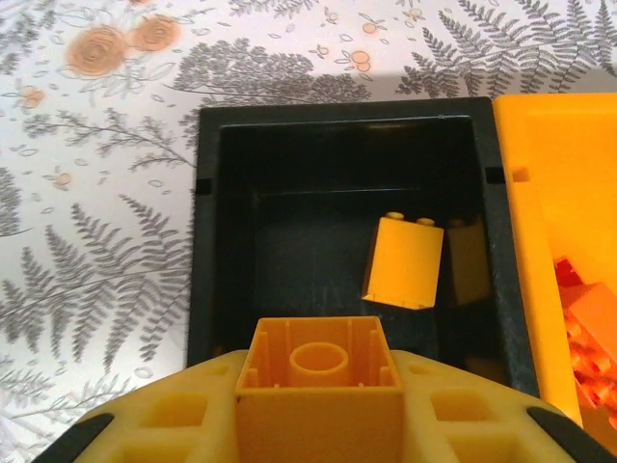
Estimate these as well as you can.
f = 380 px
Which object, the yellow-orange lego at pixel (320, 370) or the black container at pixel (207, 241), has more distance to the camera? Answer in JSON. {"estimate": "black container"}
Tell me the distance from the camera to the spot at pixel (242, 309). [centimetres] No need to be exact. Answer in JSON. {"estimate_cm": 18}
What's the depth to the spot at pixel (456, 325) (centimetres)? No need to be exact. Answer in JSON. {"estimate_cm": 17}
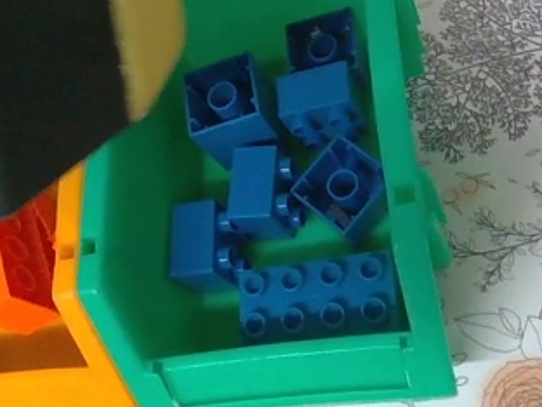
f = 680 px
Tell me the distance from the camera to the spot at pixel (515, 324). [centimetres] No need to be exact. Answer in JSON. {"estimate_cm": 25}
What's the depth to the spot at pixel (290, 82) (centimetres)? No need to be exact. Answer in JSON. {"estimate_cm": 29}
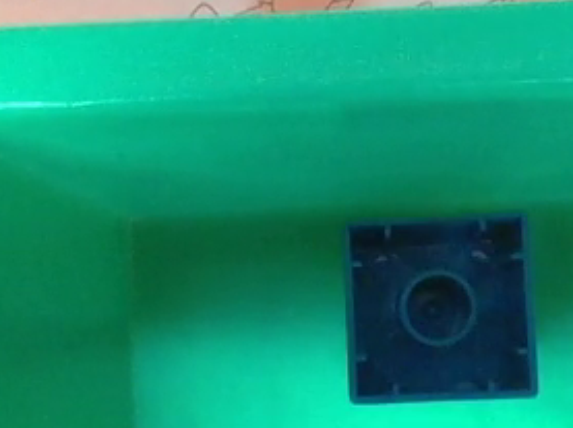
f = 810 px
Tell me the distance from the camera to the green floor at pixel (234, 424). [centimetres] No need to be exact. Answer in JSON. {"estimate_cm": 16}
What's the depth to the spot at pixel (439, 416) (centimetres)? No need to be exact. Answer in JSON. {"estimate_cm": 15}
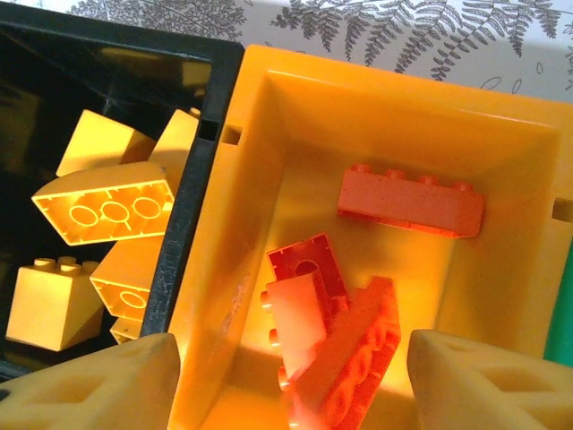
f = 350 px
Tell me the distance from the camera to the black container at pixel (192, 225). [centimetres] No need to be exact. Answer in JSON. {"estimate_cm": 12}
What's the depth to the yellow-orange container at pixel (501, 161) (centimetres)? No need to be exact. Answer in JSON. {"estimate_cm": 14}
